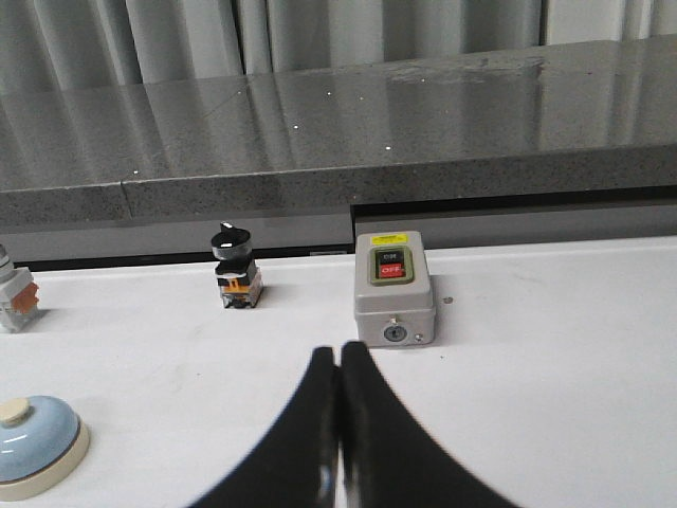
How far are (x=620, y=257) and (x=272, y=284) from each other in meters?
0.320

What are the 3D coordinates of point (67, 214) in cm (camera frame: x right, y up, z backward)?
(-27.1, 2.8, -53.2)

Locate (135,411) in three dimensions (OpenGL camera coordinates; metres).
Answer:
(-0.139, -0.118, -0.367)

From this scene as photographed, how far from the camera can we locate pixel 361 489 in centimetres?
6.7

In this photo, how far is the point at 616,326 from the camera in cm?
39.3

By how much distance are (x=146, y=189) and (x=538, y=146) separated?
37.6 centimetres

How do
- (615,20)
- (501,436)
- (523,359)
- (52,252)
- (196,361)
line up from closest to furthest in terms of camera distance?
(501,436), (523,359), (196,361), (52,252), (615,20)

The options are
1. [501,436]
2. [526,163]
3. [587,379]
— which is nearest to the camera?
[501,436]

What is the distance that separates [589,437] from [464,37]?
903 mm

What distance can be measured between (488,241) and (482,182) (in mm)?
73

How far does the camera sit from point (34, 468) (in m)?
0.307

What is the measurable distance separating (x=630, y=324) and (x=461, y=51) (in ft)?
2.585

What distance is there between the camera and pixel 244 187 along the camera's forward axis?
19.85 inches

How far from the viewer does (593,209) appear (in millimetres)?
498

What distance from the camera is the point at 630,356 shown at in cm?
36.4

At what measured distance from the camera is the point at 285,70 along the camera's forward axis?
1.073m

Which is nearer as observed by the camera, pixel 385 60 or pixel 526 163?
pixel 526 163

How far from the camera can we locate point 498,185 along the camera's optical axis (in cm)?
47.9

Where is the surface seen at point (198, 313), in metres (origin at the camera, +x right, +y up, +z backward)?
(-0.123, -0.065, -0.468)

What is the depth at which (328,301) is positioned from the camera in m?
0.464

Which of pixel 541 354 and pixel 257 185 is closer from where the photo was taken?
pixel 541 354

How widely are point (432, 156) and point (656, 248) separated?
0.223m
